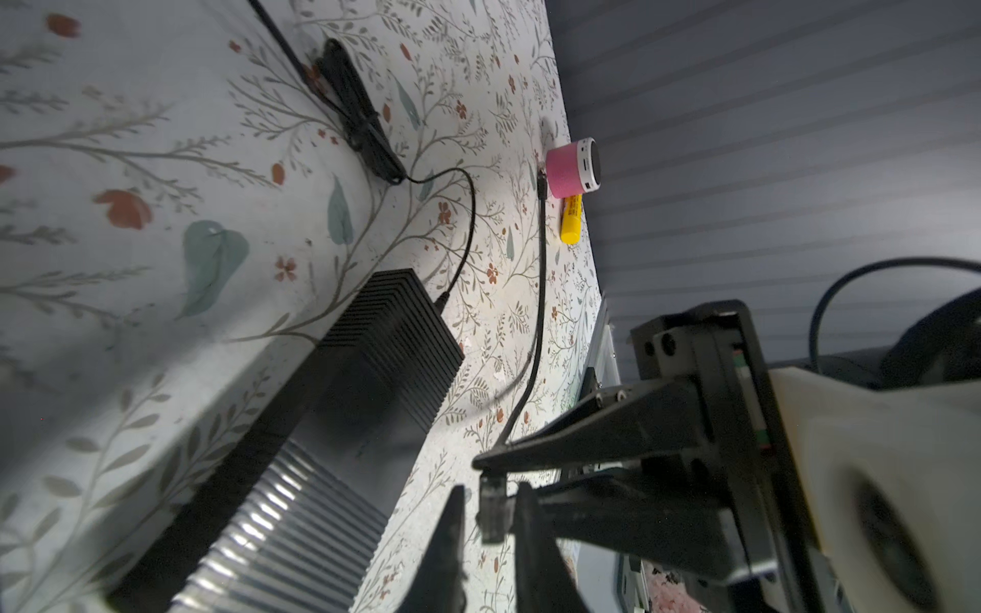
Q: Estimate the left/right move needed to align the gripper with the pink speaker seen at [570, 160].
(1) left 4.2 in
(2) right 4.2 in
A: 2
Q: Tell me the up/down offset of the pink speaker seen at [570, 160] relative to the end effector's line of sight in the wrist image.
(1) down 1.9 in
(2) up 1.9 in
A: 2
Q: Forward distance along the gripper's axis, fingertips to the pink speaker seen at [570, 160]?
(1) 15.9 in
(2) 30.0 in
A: 1
